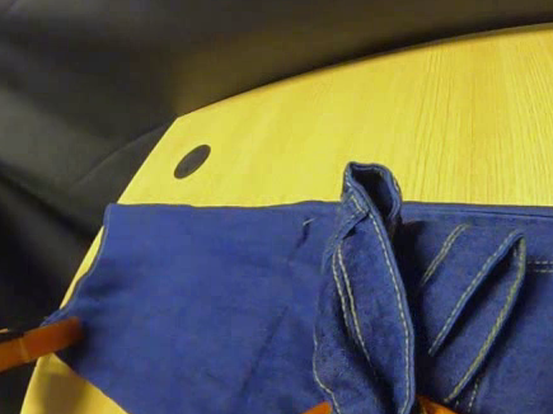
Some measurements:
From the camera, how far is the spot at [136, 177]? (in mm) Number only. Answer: 560
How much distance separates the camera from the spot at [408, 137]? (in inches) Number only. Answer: 12.4
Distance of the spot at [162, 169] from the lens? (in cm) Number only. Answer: 52.5
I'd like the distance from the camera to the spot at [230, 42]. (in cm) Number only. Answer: 45.3
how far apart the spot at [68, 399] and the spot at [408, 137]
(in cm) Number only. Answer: 43.5
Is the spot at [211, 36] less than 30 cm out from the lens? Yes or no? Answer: no
